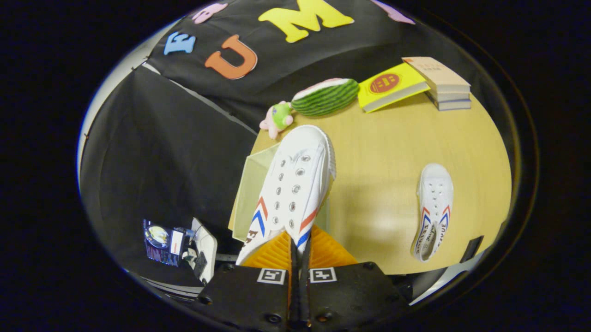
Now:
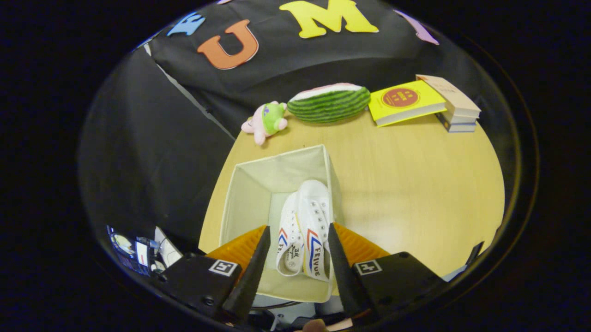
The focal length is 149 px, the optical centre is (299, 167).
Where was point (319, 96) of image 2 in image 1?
[310, 95]
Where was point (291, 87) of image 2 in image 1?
[295, 86]
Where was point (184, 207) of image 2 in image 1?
[218, 197]
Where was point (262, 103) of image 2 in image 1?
[272, 104]
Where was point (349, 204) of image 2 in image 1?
[336, 180]
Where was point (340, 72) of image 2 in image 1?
[335, 66]
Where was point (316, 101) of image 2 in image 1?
[308, 99]
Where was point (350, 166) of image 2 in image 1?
[340, 150]
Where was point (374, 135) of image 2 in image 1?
[364, 121]
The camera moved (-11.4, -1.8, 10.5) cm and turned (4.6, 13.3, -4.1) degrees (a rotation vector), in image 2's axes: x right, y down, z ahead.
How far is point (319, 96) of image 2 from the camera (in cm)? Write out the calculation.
Same point in image 1: (310, 95)
Lens distortion: too large to triangulate
Depth ~ 40.2 cm
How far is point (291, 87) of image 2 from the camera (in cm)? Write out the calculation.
Same point in image 1: (295, 86)
Lens distortion: too large to triangulate
Depth ~ 61.0 cm
